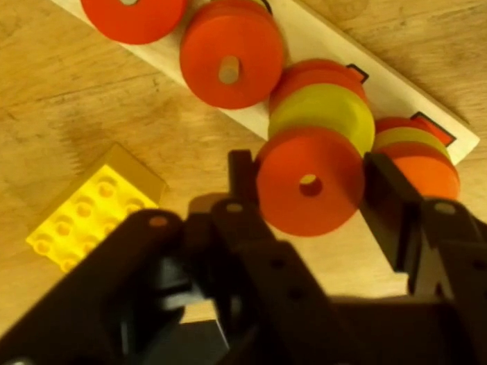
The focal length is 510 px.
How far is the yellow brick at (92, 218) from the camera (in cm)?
24.9
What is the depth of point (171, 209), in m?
0.250
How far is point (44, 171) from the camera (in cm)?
24.5
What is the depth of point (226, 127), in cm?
22.6
